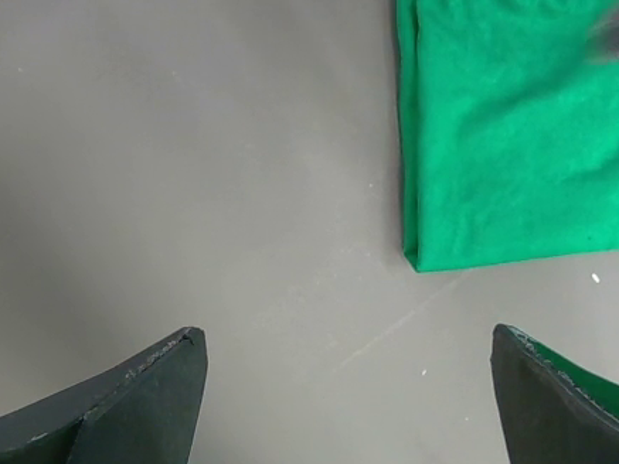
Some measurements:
Query: What's the distance between the spot at (248, 16) and the spot at (432, 95)? (in millimetres)
Result: They're about 112 mm apart.
Query: From this vantage point, how far off is the spot at (459, 29)? (in millimetres)
Result: The depth is 323 mm.
Query: How far is the spot at (432, 95) from me, looking through this camera? (in millimetres)
Result: Depth: 322 mm.
Query: How far off is the spot at (490, 140) from whoever took this picture? (in millimetres)
Result: 332 mm or so.
Query: What is the distance between the camera and the spot at (506, 2)? (in millimetres)
Result: That's 327 mm.
Query: Looking at this photo, what's the depth of the spot at (174, 355)? (in millimetres)
Result: I'd say 124 mm.
Query: Please tell me the depth of the spot at (487, 53) as seen from the camera. (in millimetres)
Result: Maybe 329 mm.
